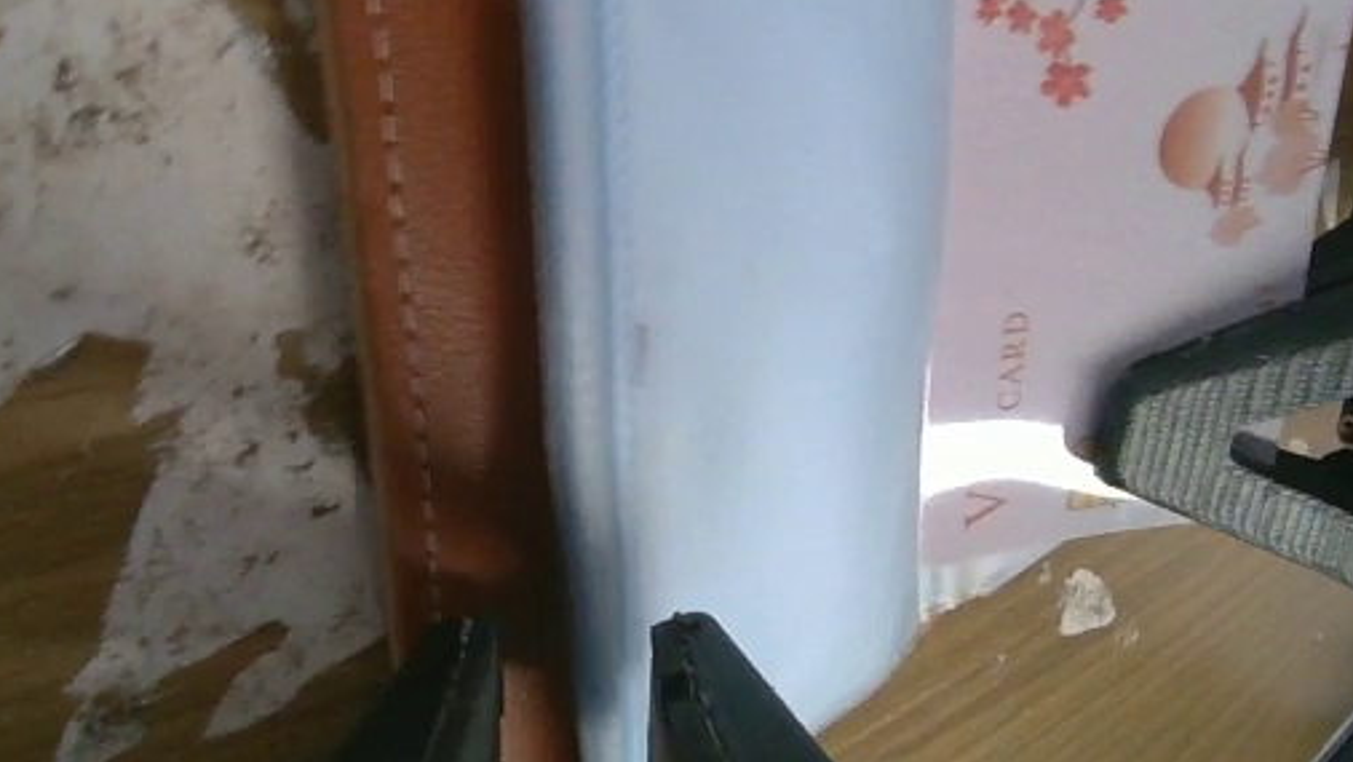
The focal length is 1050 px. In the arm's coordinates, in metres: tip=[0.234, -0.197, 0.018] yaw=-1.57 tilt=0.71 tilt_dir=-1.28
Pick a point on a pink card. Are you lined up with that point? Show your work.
Pink card: pixel (1148, 38)
Where the gripper would land if lowered vertically: (564, 674)
Gap right in the image: about 0.080 m
Gap up in the image: about 0.055 m
Image right, in the arm's axes = (cos(yaw), sin(yaw)) = (cos(-1.57), sin(-1.57)) = (0.001, -1.000)
Image up, in the arm's axes = (-sin(yaw), cos(yaw)) = (1.000, 0.001)
Move = gap right * image right + gap up * image up = 0.080 * (0.001, -1.000) + 0.055 * (1.000, 0.001) = (0.055, -0.080) m
Target = tip + move = (0.234, -0.197) + (0.055, -0.080) = (0.289, -0.277) m
Distance to move = sqrt(0.055^2 + (-0.080)^2) = 0.097 m
Lined up (within 0.02 m)? 0.097 >= 0.02, so no
